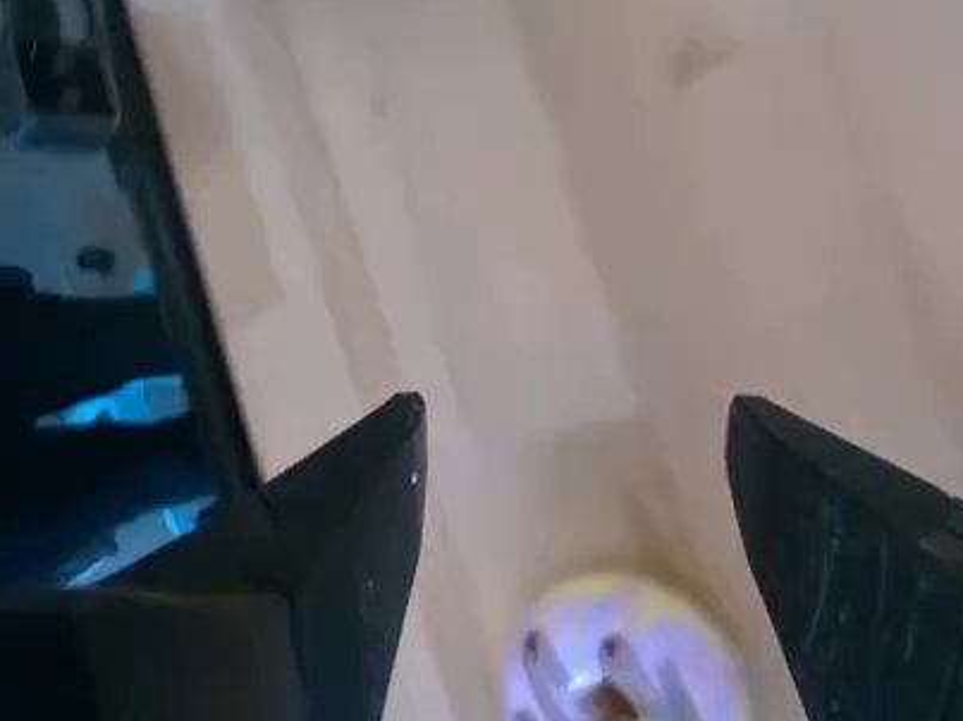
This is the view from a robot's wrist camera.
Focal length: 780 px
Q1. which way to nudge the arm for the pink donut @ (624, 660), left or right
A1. Right.

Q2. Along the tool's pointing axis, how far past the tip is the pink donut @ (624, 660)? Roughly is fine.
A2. 8 centimeters.

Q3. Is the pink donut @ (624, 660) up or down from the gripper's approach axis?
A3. Down.

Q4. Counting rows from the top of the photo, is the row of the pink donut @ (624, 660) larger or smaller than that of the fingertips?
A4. Larger.

